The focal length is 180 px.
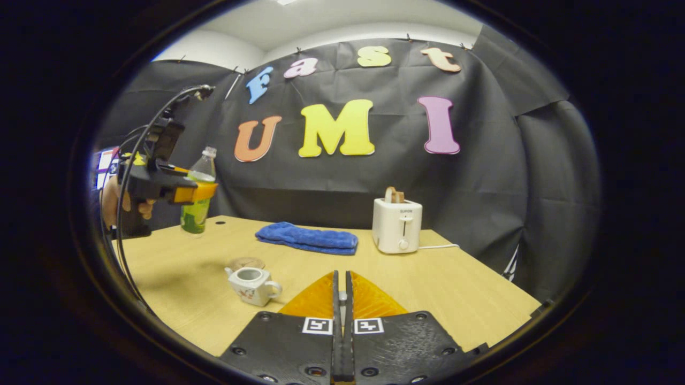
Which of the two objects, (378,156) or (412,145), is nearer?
(412,145)

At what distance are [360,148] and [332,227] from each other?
0.413 meters

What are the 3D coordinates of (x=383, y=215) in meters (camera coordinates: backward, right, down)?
(-0.480, 0.113, 0.062)

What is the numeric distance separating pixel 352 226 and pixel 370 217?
9.1cm

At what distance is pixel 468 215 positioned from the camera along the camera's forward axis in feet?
1.924

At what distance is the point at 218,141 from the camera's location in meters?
0.869

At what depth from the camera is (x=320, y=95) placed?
74.7 cm

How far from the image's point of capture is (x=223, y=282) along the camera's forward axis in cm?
24.5

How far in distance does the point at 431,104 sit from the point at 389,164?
1.213ft

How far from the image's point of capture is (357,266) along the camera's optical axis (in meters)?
0.401

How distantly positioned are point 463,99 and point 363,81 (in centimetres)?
51.6

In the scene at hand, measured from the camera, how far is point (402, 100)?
0.636 metres

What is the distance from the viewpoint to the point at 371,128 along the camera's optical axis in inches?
27.01

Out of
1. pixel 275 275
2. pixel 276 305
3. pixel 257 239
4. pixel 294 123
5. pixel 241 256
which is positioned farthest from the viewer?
pixel 294 123

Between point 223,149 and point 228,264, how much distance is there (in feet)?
2.933

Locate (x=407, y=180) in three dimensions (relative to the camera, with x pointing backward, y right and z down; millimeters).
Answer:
(-660, 255, -73)

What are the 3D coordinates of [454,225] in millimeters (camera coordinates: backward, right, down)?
(-616, 473, 145)

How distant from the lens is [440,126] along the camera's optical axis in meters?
0.563

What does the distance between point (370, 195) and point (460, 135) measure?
496 mm

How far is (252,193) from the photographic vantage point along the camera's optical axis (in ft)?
2.650

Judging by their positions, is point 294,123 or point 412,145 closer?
point 412,145

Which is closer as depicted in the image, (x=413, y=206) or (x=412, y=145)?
(x=413, y=206)

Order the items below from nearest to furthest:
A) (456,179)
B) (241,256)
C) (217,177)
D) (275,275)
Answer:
(275,275) < (241,256) < (456,179) < (217,177)
